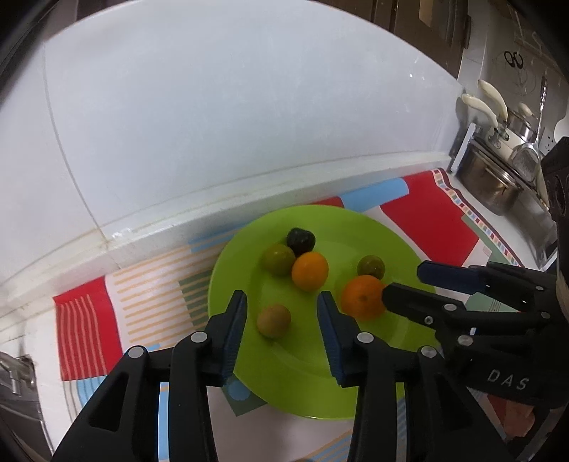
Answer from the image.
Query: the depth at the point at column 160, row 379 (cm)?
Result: 6 cm
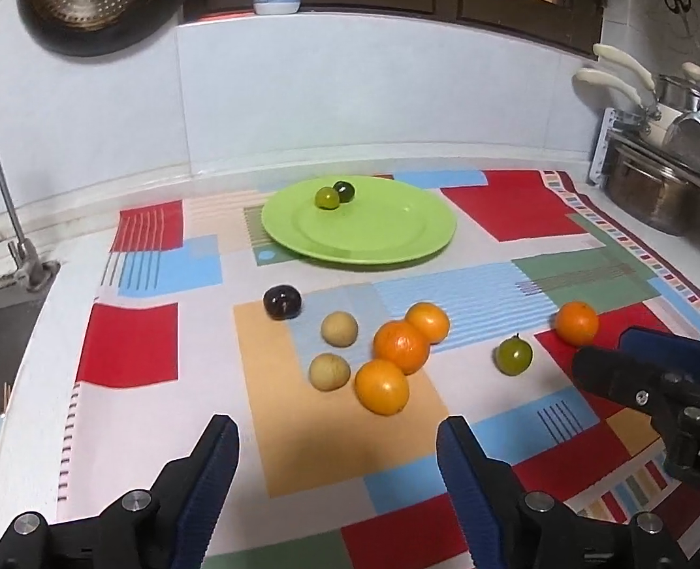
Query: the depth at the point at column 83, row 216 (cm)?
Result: 45 cm
